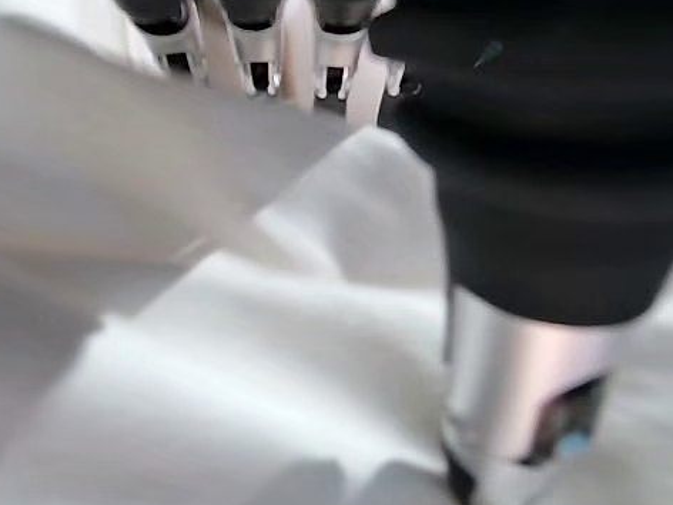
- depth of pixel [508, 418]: 106 mm.
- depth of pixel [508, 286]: 85 mm.
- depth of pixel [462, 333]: 100 mm.
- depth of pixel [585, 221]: 70 mm.
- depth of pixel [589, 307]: 83 mm.
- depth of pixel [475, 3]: 64 mm.
